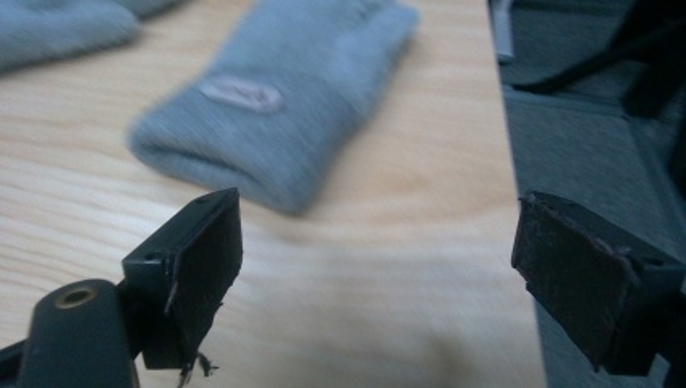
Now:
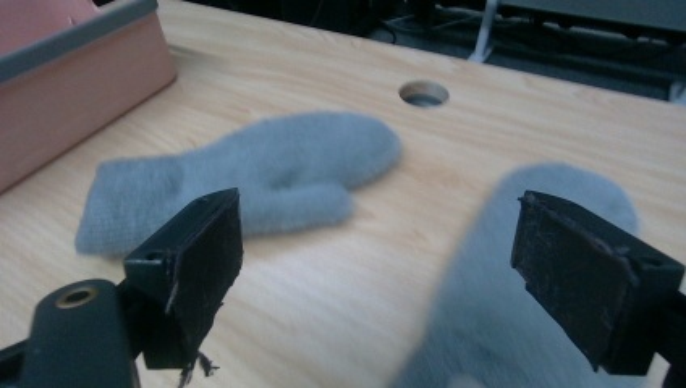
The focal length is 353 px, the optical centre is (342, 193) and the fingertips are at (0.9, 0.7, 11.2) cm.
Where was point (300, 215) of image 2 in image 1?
[75, 34]
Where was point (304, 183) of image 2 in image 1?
[78, 4]
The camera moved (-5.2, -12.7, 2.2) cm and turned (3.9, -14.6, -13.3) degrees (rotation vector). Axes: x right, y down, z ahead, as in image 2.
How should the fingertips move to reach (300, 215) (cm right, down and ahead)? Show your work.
Match in image 1: (75, 34)
Lens distortion: small
Corrected for the turn = (75, 34) rotated by (-3.9, 14.6, 13.3) degrees = (233, 41)
Disparity in y = 41 - 215 = -174 px
Pixels from centre = 41 - 193 = -152 px
Depth = (focal length · move down - pixels from centre · move ahead) / disparity = (353 · (-12.7) - (-152) · 2.2) / (-174) = (-4483.1 - (-334.4)) / (-174) = -4148.7 / (-174) = 23.8 cm
Right of the camera = (x - centre x) · depth / focal length = (300 - 342) · 23.8 / 353 = -2.8 cm
Down from the camera = (y - centre y) · depth / focal length = (215 - 193) · 23.8 / 353 = 1.5 cm
From the fingertips = (right, down, depth) - fingertips = (-2.8, 1.5, 23.8) - (0.9, 0.7, 11.2) = (-3.7, 0.8, 12.6) cm
Is that point where the fingertips would close? no
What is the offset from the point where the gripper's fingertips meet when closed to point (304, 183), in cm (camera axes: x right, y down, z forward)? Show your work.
Match in image 1: (78, 4)
Lens distortion: small
Corrected for the turn = (78, 4) rotated by (-3.9, 14.6, 13.3) degrees = (241, 17)
Disparity in y = 17 - 183 = -166 px
Pixels from centre = 17 - 193 = -176 px
Depth = (focal length · move down - pixels from centre · move ahead) / disparity = (353 · (-12.7) - (-176) · 2.2) / (-166) = (-4483.1 - (-387.2)) / (-166) = -4095.9 / (-166) = 24.7 cm
Right of the camera = (x - centre x) · depth / focal length = (304 - 342) · 24.7 / 353 = -2.7 cm
Down from the camera = (y - centre y) · depth / focal length = (183 - 193) · 24.7 / 353 = -0.7 cm
From the fingertips = (right, down, depth) - fingertips = (-2.7, -0.7, 24.7) - (0.9, 0.7, 11.2) = (-3.6, -1.4, 13.5) cm
Is that point where the fingertips would close? no
